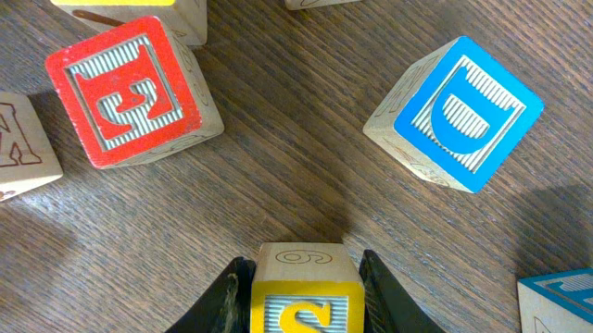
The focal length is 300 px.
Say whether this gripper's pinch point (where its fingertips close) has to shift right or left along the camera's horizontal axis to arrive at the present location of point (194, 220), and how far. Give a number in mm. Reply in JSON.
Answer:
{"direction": "left", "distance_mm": 36}

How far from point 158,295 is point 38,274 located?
0.142ft

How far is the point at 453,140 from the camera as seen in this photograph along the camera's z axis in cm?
7.8

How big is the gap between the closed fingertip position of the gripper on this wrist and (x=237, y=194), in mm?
34

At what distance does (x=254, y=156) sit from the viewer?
0.11 meters

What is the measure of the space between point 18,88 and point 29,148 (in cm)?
2.5

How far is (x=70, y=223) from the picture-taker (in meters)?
0.11

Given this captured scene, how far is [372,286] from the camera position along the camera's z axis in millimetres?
75

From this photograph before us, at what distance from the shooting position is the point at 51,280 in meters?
0.11

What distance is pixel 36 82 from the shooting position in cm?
10.2

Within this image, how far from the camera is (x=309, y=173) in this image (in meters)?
0.11

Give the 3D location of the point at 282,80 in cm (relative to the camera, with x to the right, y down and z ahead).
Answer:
(-0.5, -3.0, 10.5)

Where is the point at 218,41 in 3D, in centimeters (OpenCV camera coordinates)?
(-2.7, -4.3, 10.3)

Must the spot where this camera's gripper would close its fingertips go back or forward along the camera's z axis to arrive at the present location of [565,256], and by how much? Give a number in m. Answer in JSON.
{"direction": "forward", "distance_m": 0.019}

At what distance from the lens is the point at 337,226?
110 millimetres

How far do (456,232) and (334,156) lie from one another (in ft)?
0.18

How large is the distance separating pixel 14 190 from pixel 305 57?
10.3cm

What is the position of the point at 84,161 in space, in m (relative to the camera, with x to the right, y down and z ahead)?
(-0.075, -0.002, 0.105)

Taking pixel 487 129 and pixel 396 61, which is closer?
pixel 487 129

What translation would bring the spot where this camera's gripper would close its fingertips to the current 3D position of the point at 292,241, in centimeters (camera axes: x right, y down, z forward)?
(-0.1, -0.6, 1.4)

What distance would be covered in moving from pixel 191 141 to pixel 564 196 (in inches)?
5.38

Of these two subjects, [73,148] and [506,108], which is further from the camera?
[73,148]

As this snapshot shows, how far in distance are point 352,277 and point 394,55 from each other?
76 millimetres

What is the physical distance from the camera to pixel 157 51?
0.07m
